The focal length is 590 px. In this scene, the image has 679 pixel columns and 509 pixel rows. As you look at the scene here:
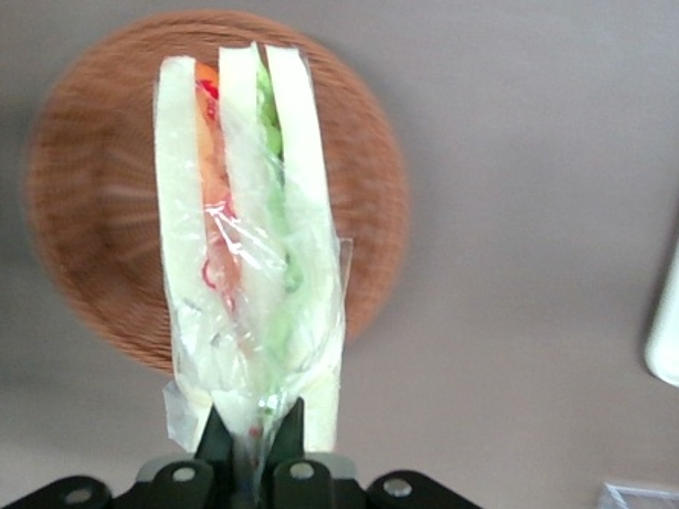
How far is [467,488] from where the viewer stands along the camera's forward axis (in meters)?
0.59

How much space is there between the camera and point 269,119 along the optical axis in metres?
0.17

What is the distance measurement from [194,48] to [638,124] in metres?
0.35

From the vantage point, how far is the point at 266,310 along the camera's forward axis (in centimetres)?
14.7

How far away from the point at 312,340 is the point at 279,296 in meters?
0.01

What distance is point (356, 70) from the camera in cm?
46.4

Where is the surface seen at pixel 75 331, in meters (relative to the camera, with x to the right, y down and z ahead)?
(-0.244, 0.071, 0.548)

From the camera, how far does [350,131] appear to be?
1.463 feet

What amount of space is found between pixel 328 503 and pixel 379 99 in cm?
40.3

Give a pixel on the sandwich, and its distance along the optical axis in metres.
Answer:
[249, 281], 0.149 metres

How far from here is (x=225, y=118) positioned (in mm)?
170

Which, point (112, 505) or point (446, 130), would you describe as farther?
point (446, 130)

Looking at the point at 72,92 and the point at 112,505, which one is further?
the point at 72,92

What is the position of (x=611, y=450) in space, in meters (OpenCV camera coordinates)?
(0.259, 0.187, 0.574)

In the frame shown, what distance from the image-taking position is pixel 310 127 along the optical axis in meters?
0.17

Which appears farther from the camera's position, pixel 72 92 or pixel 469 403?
pixel 469 403

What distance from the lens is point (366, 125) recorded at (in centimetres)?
42.2

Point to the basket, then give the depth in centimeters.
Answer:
[84,203], 48.3 centimeters

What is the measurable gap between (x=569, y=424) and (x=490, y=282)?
0.546ft
